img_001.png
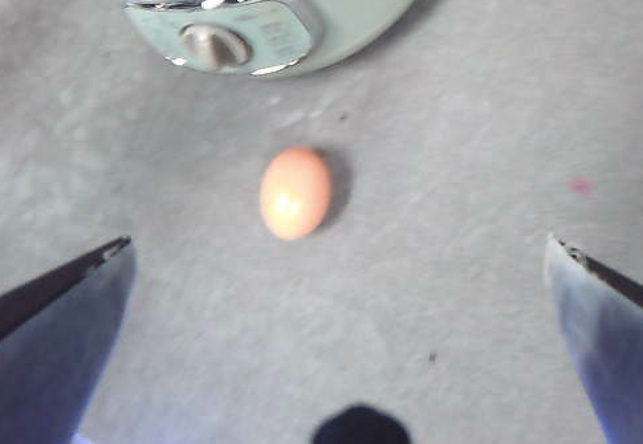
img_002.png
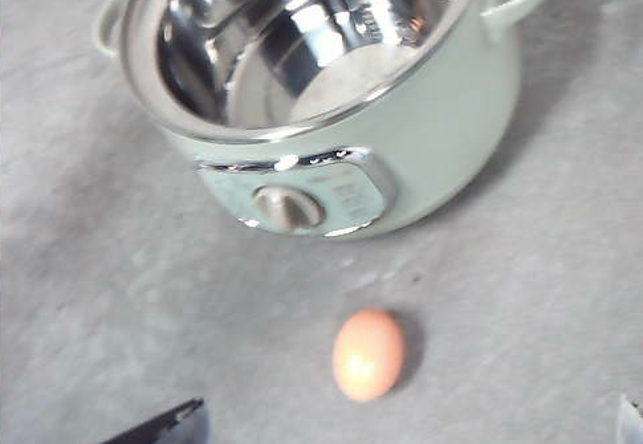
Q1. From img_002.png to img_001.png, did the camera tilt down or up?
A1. down

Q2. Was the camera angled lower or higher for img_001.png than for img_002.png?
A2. lower

